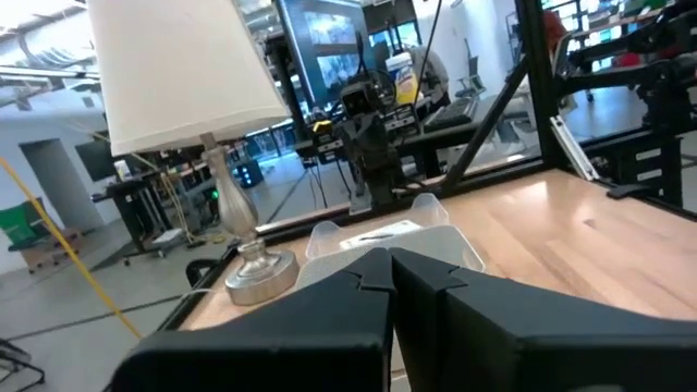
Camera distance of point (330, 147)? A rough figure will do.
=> 0.64 m
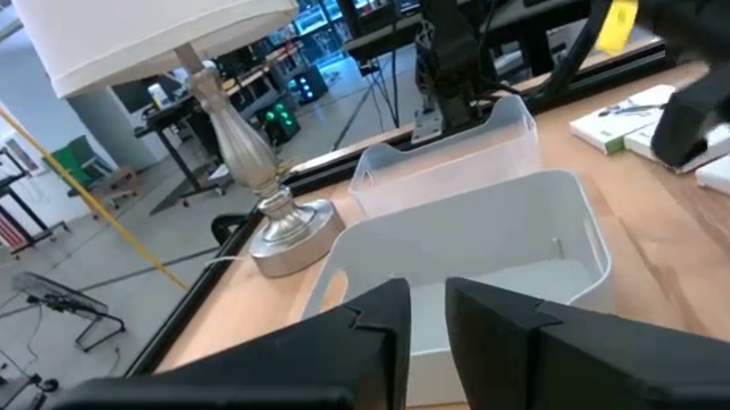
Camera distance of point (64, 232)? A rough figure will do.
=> 5.47 m
